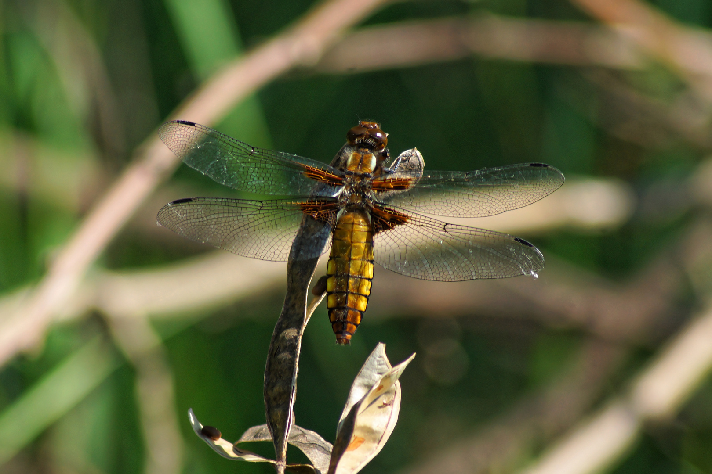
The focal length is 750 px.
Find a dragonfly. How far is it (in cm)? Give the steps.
Pixel: (357, 211)
Edges: (166, 205), (539, 251)
Apparent size = √((539 − 166)² + (251 − 205)²) = 376 px
Actual size ≈ 7.1 cm
Distance from the camera = focal length × actual size ÷ apparent size = 750 × 7.1 ÷ 376 = 14.2 cm
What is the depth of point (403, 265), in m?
0.140
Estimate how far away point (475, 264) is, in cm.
14.2
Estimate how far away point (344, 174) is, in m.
0.141
